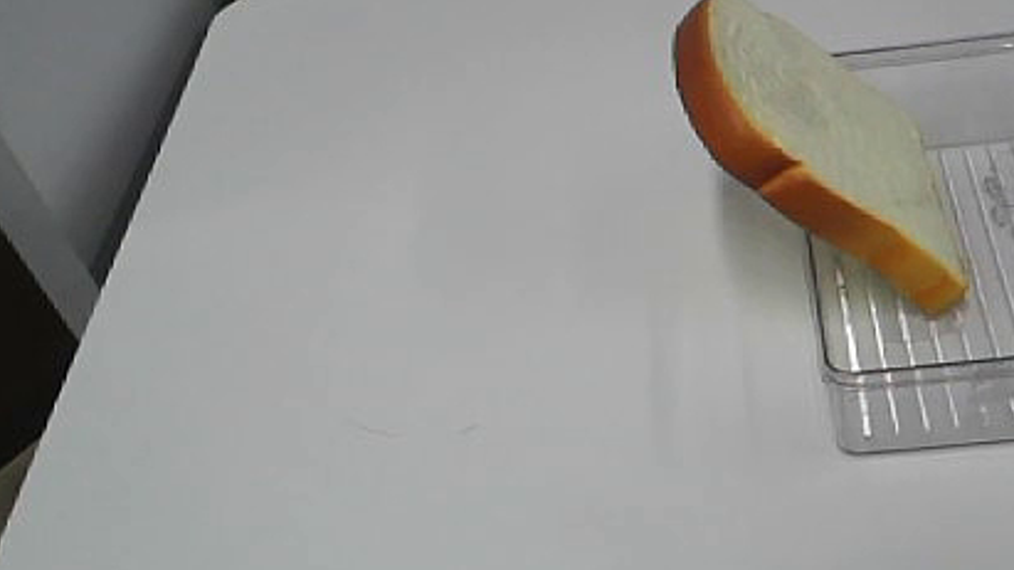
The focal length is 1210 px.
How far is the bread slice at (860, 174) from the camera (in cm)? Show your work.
Physical size ≈ 13.9 cm
Edges: (676, 37), (961, 249)
Size in pixels = √((961 − 676)² + (249 − 37)²) = 355 px
Depth = focal length × physical size / size in pixels = 1210 × 13.9 / 355 = 47.4 cm
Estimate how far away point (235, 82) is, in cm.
63.8
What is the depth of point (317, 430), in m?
0.478
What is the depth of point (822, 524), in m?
0.429
